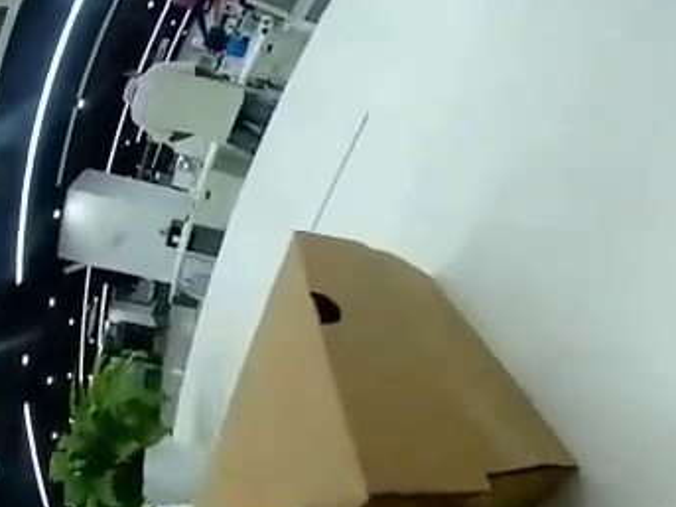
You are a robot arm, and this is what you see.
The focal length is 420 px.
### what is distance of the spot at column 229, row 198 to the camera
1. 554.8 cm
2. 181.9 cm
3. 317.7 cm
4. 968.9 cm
3

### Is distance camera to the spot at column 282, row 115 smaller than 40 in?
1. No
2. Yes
2

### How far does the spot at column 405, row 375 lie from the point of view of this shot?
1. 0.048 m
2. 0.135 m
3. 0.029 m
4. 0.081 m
2

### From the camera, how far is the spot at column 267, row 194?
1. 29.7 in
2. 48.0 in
1

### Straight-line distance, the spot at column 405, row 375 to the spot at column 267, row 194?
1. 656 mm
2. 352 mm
1

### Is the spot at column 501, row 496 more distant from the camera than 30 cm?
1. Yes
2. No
2

